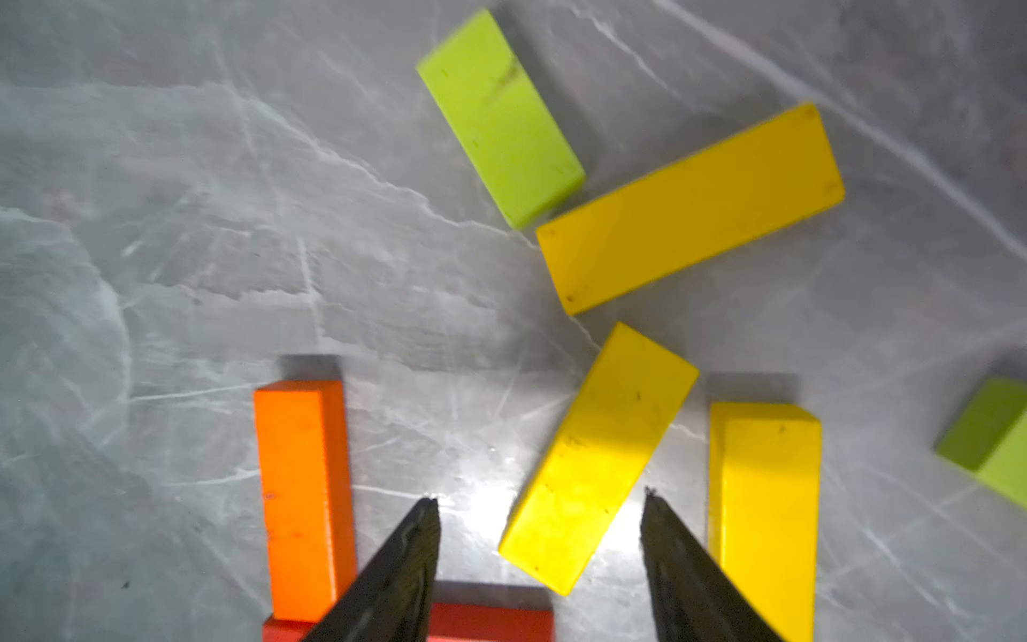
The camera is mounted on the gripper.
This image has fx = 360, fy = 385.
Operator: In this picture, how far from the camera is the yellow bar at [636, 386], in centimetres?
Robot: 12.2 cm.
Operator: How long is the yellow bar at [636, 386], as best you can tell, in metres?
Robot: 0.090 m.
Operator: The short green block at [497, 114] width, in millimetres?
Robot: 30 mm.
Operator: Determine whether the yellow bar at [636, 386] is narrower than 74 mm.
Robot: Yep.
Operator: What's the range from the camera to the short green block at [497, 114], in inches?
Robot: 4.7 in.
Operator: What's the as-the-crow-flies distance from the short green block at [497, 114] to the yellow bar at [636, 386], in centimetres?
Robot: 9.7 cm.
